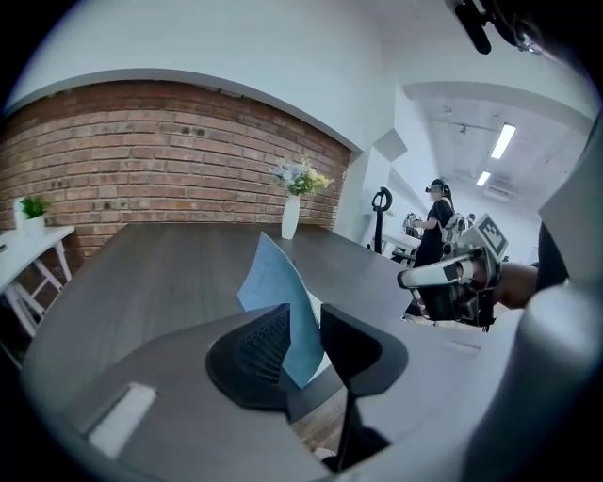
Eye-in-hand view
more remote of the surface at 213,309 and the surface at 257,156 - The surface at 257,156.
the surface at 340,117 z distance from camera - 724 millimetres.
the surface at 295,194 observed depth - 609 millimetres.
